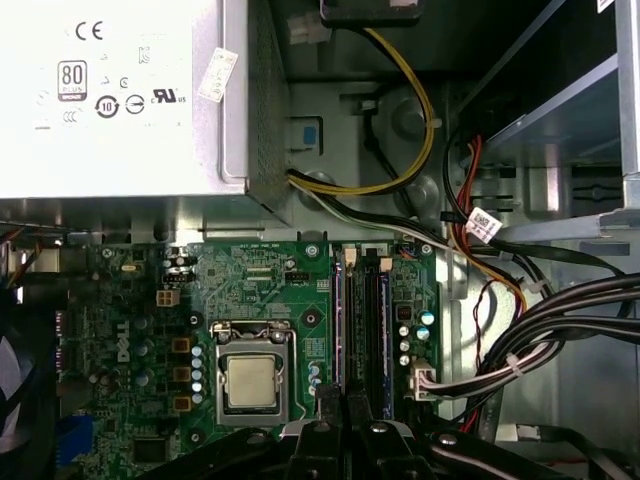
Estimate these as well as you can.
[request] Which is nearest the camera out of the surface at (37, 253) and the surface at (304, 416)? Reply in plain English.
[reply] It looks like the surface at (37, 253) is nearer.
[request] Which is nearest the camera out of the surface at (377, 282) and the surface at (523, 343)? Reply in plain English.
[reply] It looks like the surface at (523, 343) is nearer.
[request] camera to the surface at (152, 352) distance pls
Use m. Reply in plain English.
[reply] It's about 0.252 metres away.
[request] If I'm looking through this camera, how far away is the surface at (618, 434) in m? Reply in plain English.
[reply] Its depth is about 0.263 metres.
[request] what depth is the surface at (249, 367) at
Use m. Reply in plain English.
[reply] Estimated at 0.245 metres.
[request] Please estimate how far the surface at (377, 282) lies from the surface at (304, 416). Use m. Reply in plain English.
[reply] Around 0.097 metres, point to point.
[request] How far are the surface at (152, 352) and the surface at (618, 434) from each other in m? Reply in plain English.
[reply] The distance is about 0.312 metres.
